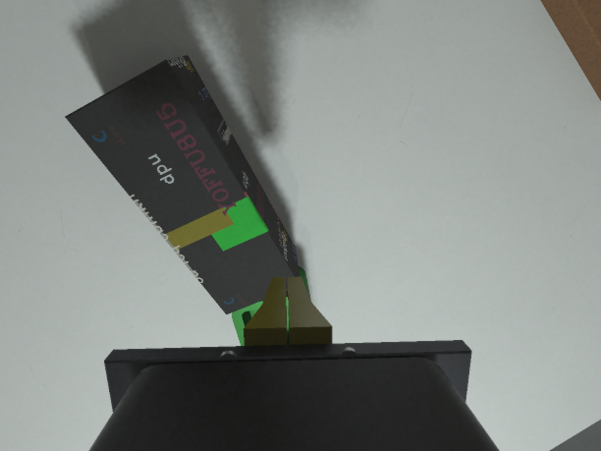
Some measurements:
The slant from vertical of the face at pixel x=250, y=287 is 90°.
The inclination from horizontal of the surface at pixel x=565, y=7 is 90°.
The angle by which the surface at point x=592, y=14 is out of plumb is 90°.
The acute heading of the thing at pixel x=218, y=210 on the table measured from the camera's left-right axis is 66°.
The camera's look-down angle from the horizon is 58°.
